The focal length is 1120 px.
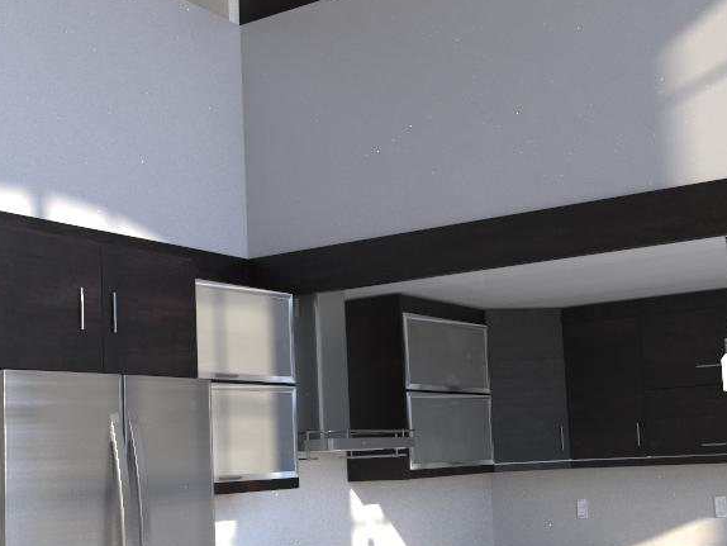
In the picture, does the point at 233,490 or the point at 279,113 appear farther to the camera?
the point at 279,113

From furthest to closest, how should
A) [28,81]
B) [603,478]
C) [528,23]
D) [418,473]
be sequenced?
[603,478], [418,473], [528,23], [28,81]

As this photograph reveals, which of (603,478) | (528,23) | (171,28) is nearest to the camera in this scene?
(528,23)

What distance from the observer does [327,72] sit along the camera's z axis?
497 cm

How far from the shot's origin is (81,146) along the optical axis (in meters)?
4.33

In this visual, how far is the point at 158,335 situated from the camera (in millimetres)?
3657

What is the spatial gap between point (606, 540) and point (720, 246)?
2.42 m

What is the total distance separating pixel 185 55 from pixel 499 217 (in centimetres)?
158

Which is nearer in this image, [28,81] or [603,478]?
[28,81]

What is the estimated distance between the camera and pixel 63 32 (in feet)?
14.2

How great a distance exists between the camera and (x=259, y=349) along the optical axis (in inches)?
178

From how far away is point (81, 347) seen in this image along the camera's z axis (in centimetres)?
337

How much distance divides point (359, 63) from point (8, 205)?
166cm

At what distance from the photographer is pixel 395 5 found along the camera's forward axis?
4809 mm

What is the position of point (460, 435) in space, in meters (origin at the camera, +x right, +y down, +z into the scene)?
(0.51, 0.85, 5.85)

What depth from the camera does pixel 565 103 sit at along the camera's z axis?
14.2ft

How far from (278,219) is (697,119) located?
6.18 ft

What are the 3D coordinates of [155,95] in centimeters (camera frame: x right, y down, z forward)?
(-86, -73, 472)

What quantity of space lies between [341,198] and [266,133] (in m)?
0.53

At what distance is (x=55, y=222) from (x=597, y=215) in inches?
78.5

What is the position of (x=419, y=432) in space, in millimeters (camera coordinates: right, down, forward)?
(278, 788, 5507)

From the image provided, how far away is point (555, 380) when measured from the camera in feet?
20.7

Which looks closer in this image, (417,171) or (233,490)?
(233,490)
